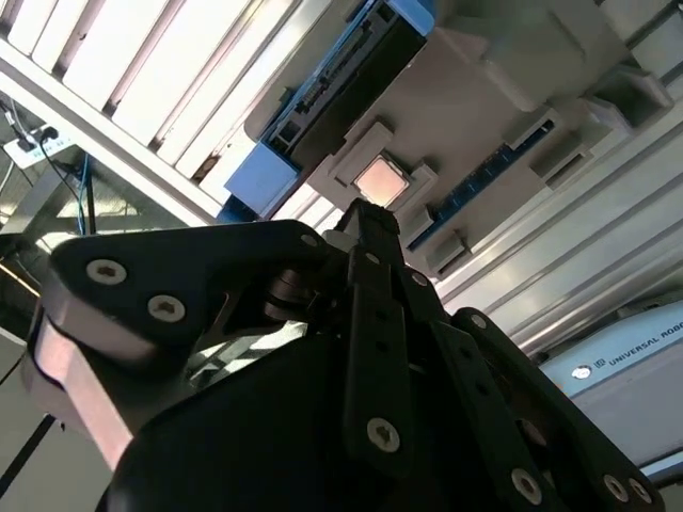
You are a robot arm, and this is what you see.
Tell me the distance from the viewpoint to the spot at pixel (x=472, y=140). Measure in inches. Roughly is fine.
12 in.

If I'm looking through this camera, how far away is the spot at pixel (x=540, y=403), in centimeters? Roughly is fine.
10 cm.

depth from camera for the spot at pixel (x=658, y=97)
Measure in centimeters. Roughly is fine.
26 cm.

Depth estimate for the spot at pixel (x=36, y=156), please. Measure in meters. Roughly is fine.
1.18 m.

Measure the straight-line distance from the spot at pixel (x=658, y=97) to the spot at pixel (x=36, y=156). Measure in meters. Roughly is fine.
1.41 m.

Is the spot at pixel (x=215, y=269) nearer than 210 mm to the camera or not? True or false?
True.

